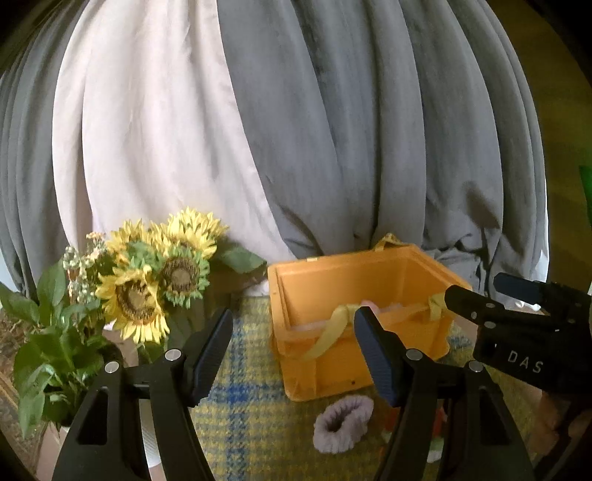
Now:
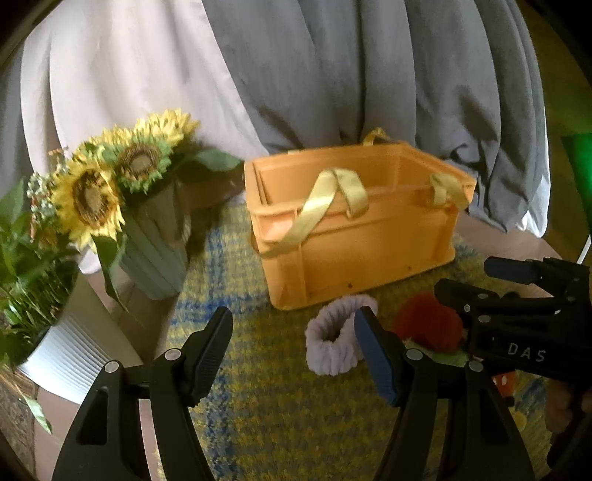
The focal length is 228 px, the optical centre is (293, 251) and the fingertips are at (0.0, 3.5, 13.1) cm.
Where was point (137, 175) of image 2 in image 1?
[179, 290]
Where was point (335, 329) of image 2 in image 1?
[337, 422]
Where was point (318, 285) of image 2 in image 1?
[326, 382]
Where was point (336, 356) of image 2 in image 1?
[337, 442]
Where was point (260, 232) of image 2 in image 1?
[284, 351]
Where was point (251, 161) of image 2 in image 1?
[273, 266]
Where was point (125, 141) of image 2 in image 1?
[164, 249]
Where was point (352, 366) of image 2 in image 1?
[350, 448]
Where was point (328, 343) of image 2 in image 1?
[331, 433]
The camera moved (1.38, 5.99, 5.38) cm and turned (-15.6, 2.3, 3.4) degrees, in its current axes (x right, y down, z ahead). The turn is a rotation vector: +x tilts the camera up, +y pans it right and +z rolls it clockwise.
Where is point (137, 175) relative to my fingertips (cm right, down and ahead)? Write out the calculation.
Match in image 1: (179, 290)
Lens distortion: too large to triangulate
Depth by eye ≈ 16.7 cm
Right of the camera ≈ -14.5 cm
Down from the camera ≈ -7.1 cm
Offset = (right, down, depth) − fingertips = (-14.5, -7.1, 16.7) − (0.0, 3.5, 13.1) = (-14.5, -10.6, 3.6) cm
Between the fingers? no
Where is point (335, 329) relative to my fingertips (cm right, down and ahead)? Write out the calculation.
Match in image 1: (337, 422)
Lens distortion: too large to triangulate
Depth by eye ≈ 20.3 cm
Right of the camera ≈ 3.9 cm
Down from the camera ≈ 7.3 cm
Offset = (right, down, depth) − fingertips = (3.9, 7.3, 20.3) − (0.0, 3.5, 13.1) = (3.9, 3.8, 7.2) cm
Between the fingers? no
